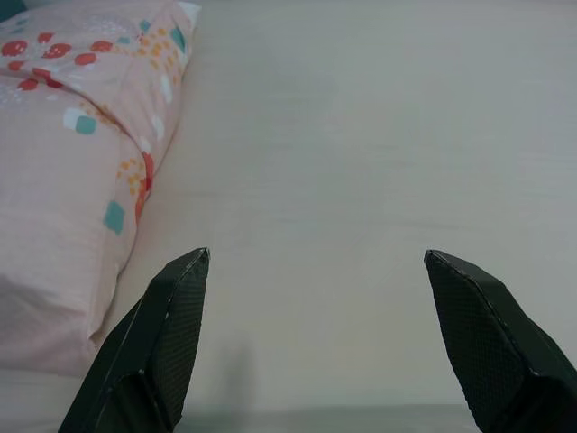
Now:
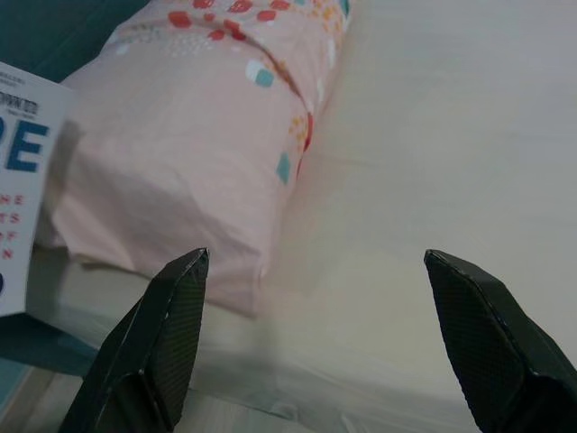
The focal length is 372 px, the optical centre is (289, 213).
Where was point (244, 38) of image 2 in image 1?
[60, 85]
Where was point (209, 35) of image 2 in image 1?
[19, 85]
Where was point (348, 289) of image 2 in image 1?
hidden
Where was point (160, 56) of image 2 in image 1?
out of view
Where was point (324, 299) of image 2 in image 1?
hidden
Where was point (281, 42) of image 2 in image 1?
[103, 85]
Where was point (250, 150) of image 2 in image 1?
[69, 205]
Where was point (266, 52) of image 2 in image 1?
[85, 97]
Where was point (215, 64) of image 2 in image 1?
[27, 117]
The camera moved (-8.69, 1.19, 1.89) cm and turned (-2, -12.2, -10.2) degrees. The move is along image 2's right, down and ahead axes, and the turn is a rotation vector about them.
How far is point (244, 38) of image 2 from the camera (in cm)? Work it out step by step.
Match in image 1: (60, 85)
Lens distortion: small
With the camera's turn undone = (60, 85) rotated by (2, 12.2, 10.2) degrees = (180, 54)
Disparity in x = 180 − 244 = -64 px
Pixels from centre = 180 − 289 = -109 px
Depth = (focal length × move right − pixels from centre × move ahead) / disparity = (372 × (-8.69) − (-109) × 1.89) / (-64) = (-3232.68 − (-206.01)) / (-64) = -3026.67 / (-64) = 47.3 cm
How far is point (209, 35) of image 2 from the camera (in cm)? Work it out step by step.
Match in image 1: (19, 85)
Lens distortion: small
With the camera's turn undone = (19, 85) rotated by (2, 12.2, 10.2) degrees = (146, 51)
Disparity in x = 146 − 209 = -63 px
Pixels from centre = 146 − 289 = -143 px
Depth = (focal length × move right − pixels from centre × move ahead) / disparity = (372 × (-8.69) − (-143) × 1.89) / (-63) = (-3232.68 − (-270.27)) / (-63) = -2962.41 / (-63) = 47.0 cm
